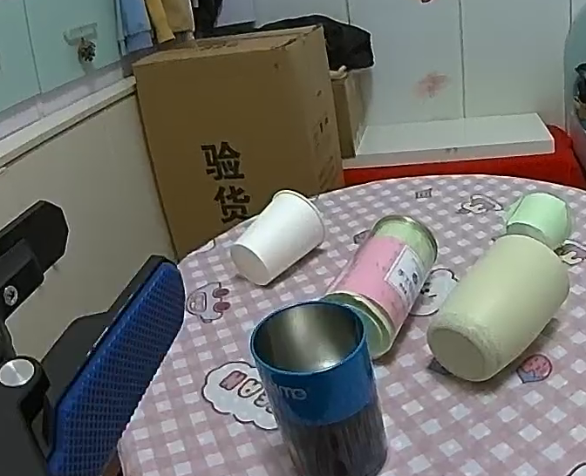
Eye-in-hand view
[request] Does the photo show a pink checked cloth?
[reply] yes
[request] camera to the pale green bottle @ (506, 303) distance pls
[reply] 35.6 cm
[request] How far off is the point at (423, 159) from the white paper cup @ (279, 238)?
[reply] 113.0 cm
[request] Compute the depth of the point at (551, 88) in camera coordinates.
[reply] 168.7 cm
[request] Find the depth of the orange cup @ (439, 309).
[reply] not in the image
